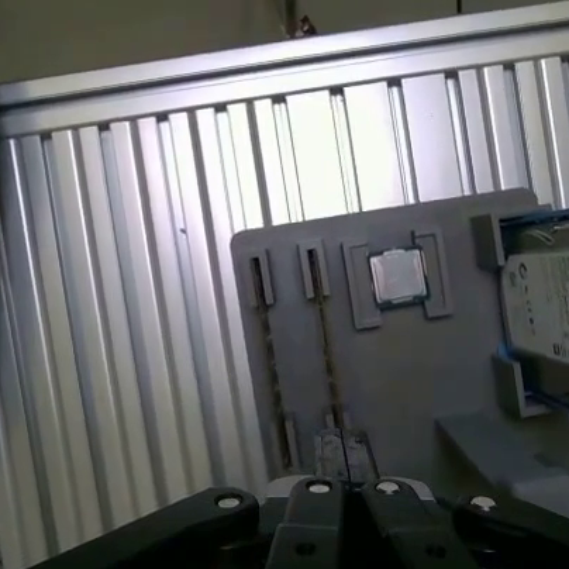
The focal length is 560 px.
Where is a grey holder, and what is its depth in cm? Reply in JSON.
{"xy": [411, 380], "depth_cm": 36.8}
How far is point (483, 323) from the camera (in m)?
0.37
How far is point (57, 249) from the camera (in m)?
0.37
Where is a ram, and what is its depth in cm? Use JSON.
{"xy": [324, 354], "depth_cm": 36.4}
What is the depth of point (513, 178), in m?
0.37
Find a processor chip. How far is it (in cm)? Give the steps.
Position in the image: (397, 276)
Endpoints: (395, 250), (402, 303)
Apparent span = √((402 - 395)² + (303 - 250)²) = 53 px
Actual span ≈ 3.4 cm
Distance from the camera = focal length · actual span / apparent span = 560 · 3.4 / 53 = 35.9 cm
